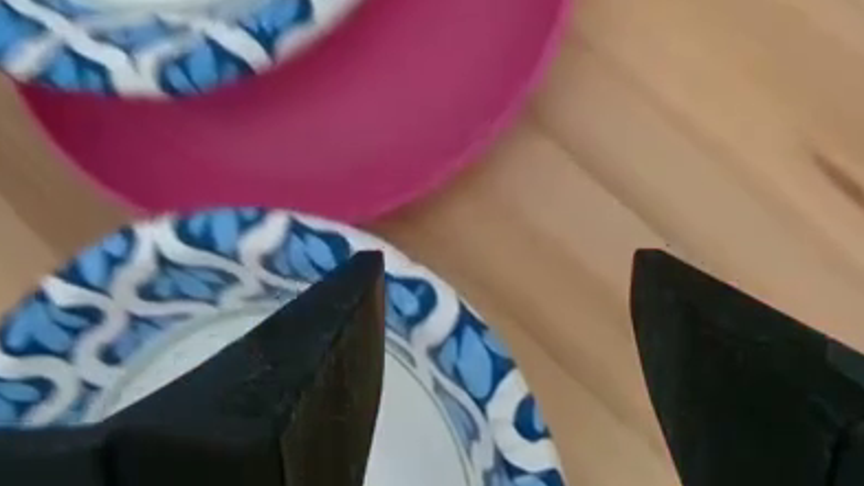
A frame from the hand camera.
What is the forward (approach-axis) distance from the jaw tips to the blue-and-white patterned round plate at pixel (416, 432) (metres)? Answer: 0.083 m along the approach axis.
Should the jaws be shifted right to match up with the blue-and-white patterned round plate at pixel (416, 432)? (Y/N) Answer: N
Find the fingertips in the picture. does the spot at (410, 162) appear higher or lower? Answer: In the picture, the spot at (410, 162) appears higher than the fingertips.
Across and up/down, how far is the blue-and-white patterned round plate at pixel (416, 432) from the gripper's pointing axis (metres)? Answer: Move the gripper 0.021 m to the left and 0.105 m down.
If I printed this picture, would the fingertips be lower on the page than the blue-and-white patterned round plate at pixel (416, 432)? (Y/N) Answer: N.
